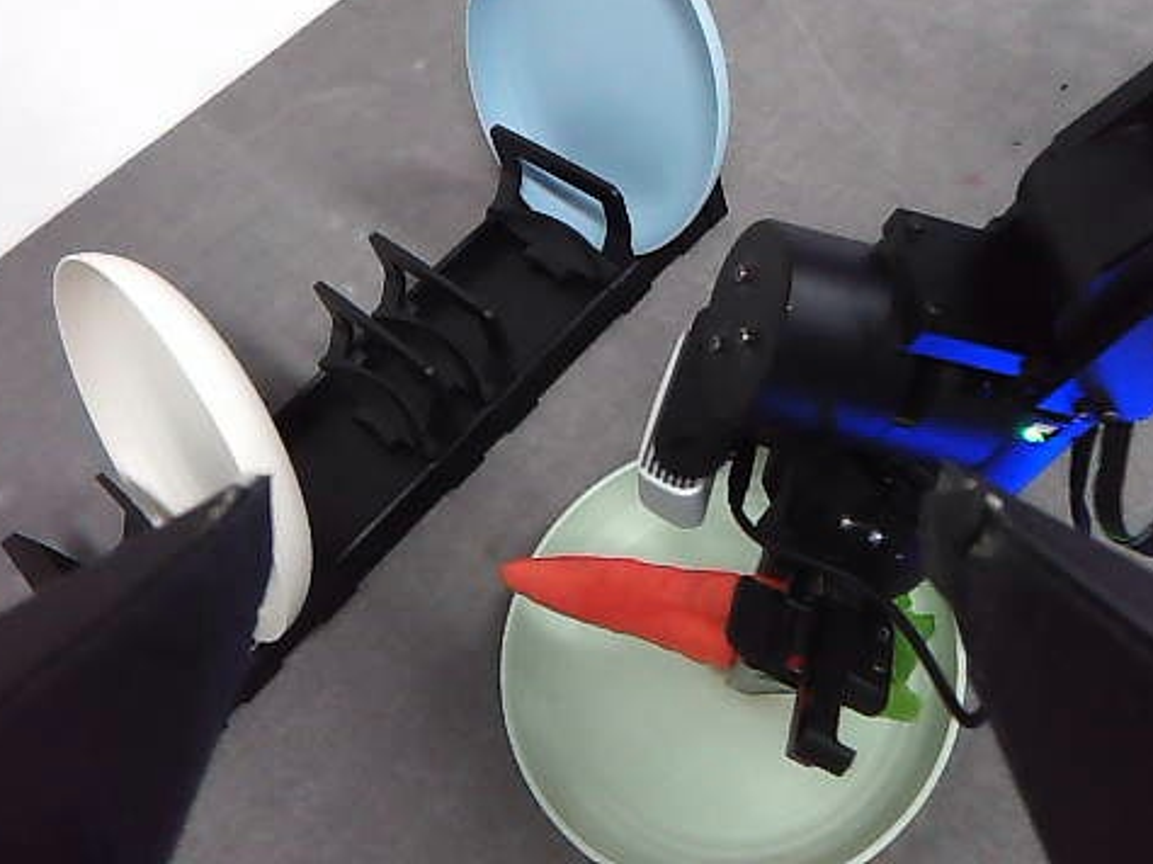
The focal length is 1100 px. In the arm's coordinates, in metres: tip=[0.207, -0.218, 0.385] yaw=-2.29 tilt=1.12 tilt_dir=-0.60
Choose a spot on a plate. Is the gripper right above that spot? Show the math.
Plate: at (622, 756)
Where the gripper would land: below the picture
Error right in the picture: about -0.080 m
Error up in the picture: about 0.102 m
Picture right, in the arm's axes = (cos(yaw), sin(yaw)) = (cos(-2.29), sin(-2.29)) = (-0.659, -0.752)
Picture up, in the arm's axes = (-sin(yaw), cos(yaw)) = (0.752, -0.659)
Move = error right * picture right + error up * picture up = -0.080 * (-0.659, -0.752) + 0.102 * (0.752, -0.659) = (0.129, -0.007) m
New position = tip + move = (0.207, -0.218) + (0.129, -0.007) = (0.336, -0.225) m
Length of the move = sqrt(0.129^2 + (-0.007)^2) = 0.129 m
Lined up (within 0.02 m)? 0.129 >= 0.02, so no
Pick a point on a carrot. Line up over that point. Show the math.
Carrot: at (622, 595)
Where the gripper would land: below the picture
Error right in the picture: about -0.058 m
Error up in the picture: about 0.125 m
Picture right, in the arm's axes = (cos(yaw), sin(yaw)) = (cos(-2.29), sin(-2.29)) = (-0.659, -0.752)
Picture up, in the arm's axes = (-sin(yaw), cos(yaw)) = (0.752, -0.659)
Move = error right * picture right + error up * picture up = -0.058 * (-0.659, -0.752) + 0.125 * (0.752, -0.659) = (0.132, -0.039) m
New position = tip + move = (0.207, -0.218) + (0.132, -0.039) = (0.339, -0.257) m
Length of the move = sqrt(0.132^2 + (-0.039)^2) = 0.138 m
Already lined up (within 0.02 m)? 0.138 >= 0.02, so no
